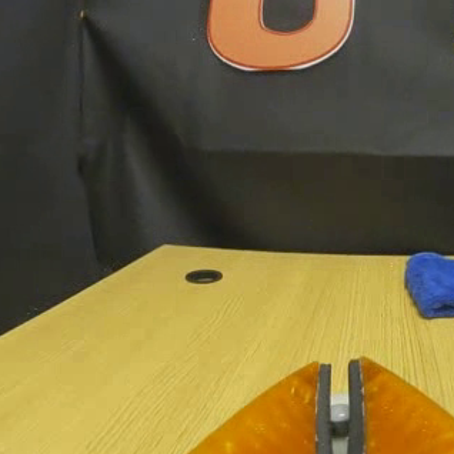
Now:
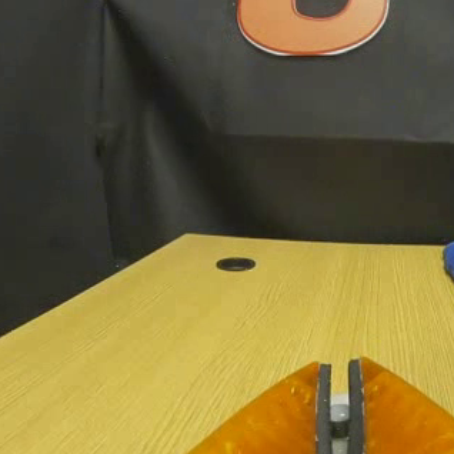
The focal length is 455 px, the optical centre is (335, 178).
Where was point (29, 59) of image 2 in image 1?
[10, 80]
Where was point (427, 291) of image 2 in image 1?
[382, 306]
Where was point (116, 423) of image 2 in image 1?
[72, 427]
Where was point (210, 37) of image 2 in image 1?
[182, 54]
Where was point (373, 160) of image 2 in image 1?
[339, 173]
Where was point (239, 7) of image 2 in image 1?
[209, 23]
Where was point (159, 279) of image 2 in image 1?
[132, 290]
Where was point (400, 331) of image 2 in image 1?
[354, 346]
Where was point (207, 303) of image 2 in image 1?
[176, 314]
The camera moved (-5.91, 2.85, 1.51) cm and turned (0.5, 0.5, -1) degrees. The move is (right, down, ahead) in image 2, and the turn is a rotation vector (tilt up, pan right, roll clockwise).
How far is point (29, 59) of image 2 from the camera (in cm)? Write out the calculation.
In image 1: (10, 80)
Lens distortion: too large to triangulate
Depth by eye: about 63.9 cm
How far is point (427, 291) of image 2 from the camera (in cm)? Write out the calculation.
In image 1: (382, 306)
Lens distortion: too large to triangulate
Depth by eye: about 50.7 cm
